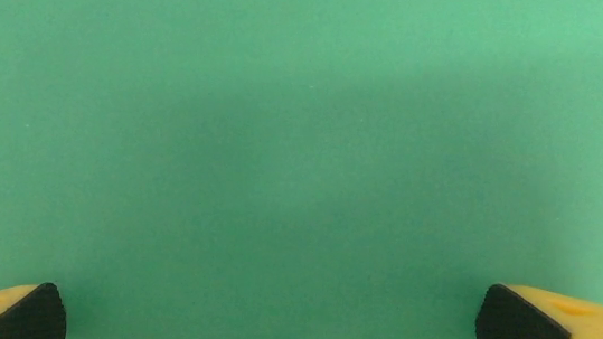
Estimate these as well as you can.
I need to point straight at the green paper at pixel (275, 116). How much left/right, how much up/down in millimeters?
right by 0 mm and up by 38 mm
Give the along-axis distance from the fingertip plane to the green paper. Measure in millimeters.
about 17 mm
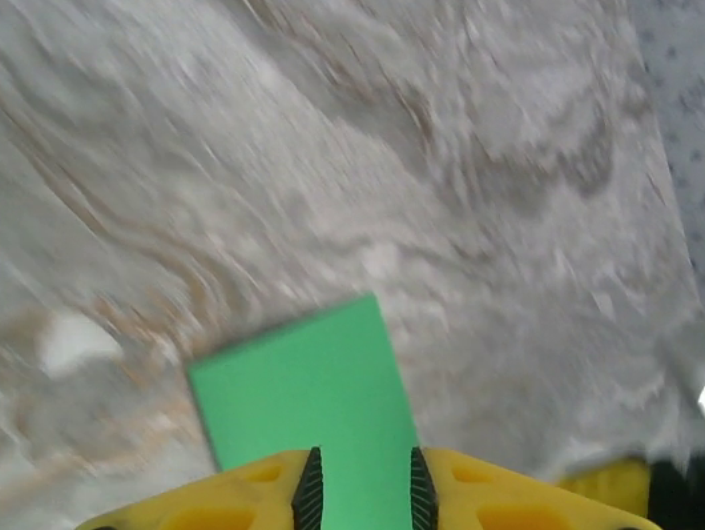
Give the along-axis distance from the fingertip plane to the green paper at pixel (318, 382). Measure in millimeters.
about 104 mm
